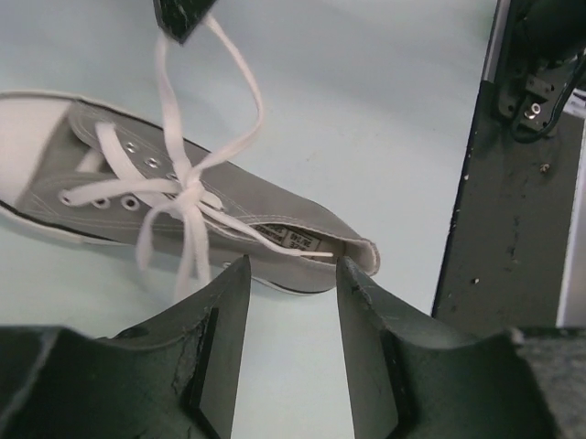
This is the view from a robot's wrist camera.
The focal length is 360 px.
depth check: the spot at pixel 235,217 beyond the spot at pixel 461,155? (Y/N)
N
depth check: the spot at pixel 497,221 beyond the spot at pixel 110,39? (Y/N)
Y
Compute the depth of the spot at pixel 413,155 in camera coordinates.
30.9 centimeters
